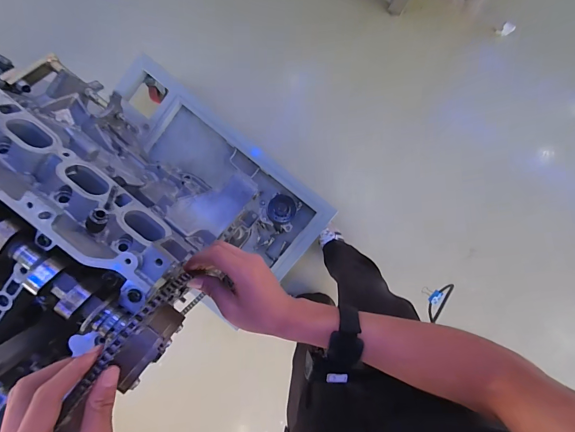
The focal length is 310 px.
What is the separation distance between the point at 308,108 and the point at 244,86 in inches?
16.04

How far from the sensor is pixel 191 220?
1.588ft

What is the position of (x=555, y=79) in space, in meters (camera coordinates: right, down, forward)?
(0.997, -0.509, 1.167)

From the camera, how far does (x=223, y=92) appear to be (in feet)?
6.12

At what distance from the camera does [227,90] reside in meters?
1.87

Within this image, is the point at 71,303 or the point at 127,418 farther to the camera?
the point at 127,418

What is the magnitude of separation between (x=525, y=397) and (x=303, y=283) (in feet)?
3.35

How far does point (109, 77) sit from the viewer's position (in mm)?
1593

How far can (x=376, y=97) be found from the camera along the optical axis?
63.09 inches

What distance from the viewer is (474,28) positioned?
1.23 metres

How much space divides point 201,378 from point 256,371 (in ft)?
1.02

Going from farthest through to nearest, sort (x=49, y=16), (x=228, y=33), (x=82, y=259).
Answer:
(x=228, y=33) → (x=49, y=16) → (x=82, y=259)

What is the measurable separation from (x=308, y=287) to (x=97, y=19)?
1589mm

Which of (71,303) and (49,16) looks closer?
(71,303)

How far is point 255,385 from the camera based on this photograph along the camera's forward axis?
178.4 centimetres

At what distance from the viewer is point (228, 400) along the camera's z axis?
175.8cm

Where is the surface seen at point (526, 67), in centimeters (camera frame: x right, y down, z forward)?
(91.7, -57.1, 120.0)

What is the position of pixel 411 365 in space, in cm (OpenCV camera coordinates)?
(13.5, 16.3, 34.6)

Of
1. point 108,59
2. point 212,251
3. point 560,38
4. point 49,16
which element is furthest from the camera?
point 108,59

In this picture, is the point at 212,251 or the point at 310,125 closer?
the point at 212,251

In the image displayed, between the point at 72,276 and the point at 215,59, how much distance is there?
1776 millimetres

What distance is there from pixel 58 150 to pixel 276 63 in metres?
1.64

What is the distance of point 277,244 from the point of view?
1.18 metres
